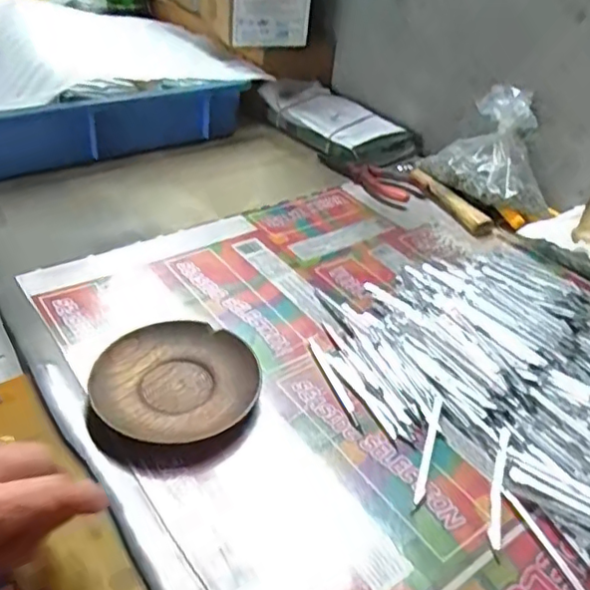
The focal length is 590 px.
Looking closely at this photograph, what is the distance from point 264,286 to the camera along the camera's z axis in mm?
540

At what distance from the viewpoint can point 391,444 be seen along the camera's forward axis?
40.5 cm

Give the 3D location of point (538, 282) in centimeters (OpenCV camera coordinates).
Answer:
(22.6, -1.2, 54.5)

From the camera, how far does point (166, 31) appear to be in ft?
2.803

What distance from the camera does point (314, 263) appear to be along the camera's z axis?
1.855 ft

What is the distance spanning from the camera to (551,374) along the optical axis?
439 mm

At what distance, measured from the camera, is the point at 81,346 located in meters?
0.464

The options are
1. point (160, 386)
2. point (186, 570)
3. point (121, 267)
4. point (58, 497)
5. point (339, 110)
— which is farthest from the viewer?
point (339, 110)

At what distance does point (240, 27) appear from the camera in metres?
0.740

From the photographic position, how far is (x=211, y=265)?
0.552 meters

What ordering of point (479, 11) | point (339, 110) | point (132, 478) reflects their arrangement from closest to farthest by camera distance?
point (132, 478) → point (479, 11) → point (339, 110)

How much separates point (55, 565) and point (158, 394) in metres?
0.129

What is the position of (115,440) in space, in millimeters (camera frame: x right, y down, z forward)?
(-116, 93, 378)

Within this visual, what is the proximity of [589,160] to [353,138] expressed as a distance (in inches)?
10.65

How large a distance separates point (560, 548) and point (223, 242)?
0.379 m

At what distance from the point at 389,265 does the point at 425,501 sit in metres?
0.261

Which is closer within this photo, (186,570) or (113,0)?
(186,570)

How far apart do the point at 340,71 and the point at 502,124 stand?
28.1cm

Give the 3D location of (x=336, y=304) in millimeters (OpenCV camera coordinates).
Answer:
(36, 8, 518)

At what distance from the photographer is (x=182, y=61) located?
0.850 m

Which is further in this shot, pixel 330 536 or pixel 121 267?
pixel 121 267

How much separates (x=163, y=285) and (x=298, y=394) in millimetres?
171

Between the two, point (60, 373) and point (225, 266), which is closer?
point (60, 373)
